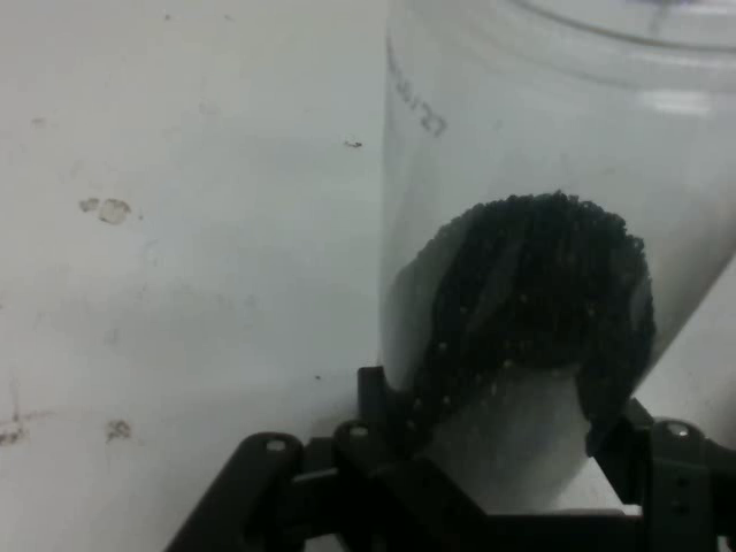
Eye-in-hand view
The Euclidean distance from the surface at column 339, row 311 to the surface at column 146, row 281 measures 7 cm.
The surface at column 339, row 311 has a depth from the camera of 25 cm.
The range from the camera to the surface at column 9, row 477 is 22 cm.
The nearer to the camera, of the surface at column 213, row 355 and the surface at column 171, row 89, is the surface at column 213, row 355.
